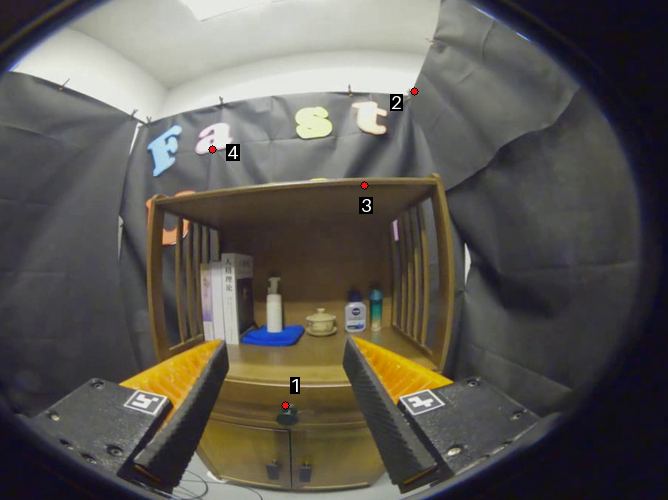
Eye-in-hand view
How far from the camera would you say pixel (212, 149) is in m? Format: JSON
{"estimate_m": 1.150}
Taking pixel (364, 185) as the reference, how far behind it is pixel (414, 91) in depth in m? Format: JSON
{"estimate_m": 0.710}
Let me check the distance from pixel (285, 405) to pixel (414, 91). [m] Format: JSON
{"estimate_m": 1.764}
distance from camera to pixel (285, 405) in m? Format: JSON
{"estimate_m": 0.332}
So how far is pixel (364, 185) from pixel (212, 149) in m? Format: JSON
{"estimate_m": 1.190}
